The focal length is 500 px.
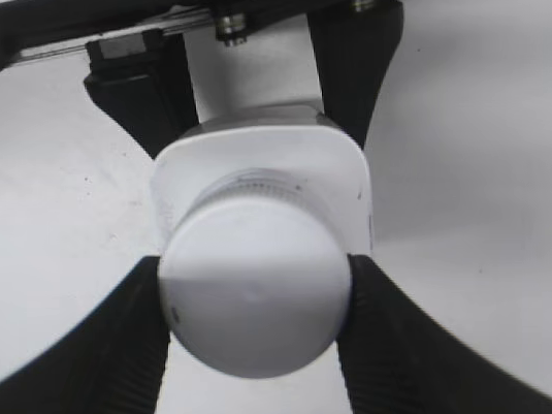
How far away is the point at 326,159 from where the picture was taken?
0.12 meters

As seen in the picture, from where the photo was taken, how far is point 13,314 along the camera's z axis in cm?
23.4

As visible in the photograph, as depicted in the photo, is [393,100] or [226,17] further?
[393,100]

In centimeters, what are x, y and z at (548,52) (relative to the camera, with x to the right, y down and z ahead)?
(11.0, -6.3, 20.8)

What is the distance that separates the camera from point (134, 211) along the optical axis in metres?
0.22

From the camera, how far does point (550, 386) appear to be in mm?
231

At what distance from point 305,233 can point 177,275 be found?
1.09 inches

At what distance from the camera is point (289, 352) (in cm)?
10.6

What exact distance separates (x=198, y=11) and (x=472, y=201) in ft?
0.45

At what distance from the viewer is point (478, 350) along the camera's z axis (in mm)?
229

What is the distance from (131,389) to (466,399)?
5.5 cm

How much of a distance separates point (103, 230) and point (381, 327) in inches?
6.56

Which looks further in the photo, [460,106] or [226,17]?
[460,106]

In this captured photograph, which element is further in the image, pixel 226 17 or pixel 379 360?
pixel 226 17

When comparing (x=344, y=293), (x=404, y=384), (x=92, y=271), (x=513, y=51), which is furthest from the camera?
(x=92, y=271)

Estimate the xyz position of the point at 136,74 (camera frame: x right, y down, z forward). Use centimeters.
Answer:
(-4.1, -3.9, 14.6)

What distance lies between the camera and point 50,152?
0.22 m

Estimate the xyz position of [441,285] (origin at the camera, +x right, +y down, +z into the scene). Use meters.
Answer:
(0.072, 0.034, 0.225)

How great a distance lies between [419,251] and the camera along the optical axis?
0.22m

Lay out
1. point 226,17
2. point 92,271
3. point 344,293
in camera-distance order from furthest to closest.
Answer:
point 92,271 → point 226,17 → point 344,293

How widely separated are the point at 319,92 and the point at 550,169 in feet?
0.33

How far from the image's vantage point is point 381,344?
0.292ft

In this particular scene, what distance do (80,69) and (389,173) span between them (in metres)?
0.14
